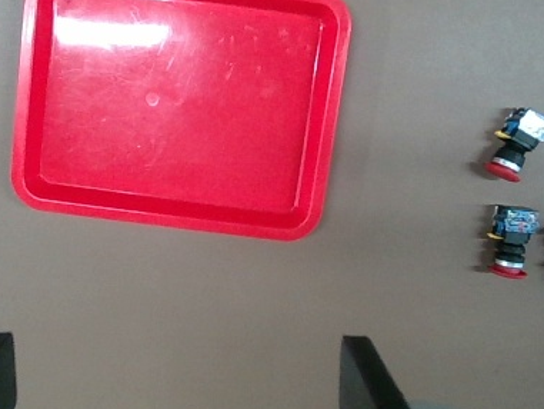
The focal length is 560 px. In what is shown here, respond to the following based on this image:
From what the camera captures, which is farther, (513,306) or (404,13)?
(513,306)

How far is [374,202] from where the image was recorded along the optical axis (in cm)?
64.2

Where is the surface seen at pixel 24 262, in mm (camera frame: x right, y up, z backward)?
(-281, -66, -609)

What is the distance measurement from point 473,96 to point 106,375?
527 millimetres

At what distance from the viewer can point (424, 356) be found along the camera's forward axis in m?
0.693

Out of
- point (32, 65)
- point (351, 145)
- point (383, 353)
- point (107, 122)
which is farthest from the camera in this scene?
point (383, 353)

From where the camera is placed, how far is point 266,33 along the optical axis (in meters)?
0.582

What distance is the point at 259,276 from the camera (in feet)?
2.118

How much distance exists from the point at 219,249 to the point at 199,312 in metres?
0.079

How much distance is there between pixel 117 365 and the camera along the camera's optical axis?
65.1 centimetres

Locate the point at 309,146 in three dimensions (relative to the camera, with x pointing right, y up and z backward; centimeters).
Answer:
(3.9, 6.4, -60.9)

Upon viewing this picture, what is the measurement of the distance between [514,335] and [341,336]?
20.6 cm

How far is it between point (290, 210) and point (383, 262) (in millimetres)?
126

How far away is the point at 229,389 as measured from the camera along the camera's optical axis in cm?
67.4

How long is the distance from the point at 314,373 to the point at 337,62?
0.364 m

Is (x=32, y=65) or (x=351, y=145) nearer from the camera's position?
(x=32, y=65)

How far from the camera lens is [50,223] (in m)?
0.602

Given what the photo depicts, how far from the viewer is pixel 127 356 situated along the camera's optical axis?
0.650 metres

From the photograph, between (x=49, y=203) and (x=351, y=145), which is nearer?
(x=49, y=203)

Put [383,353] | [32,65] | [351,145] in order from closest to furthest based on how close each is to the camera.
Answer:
[32,65] < [351,145] < [383,353]

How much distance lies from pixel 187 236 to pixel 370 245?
0.209m

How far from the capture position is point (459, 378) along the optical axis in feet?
2.312

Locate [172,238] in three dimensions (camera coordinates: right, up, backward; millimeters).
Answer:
(-114, -37, -623)
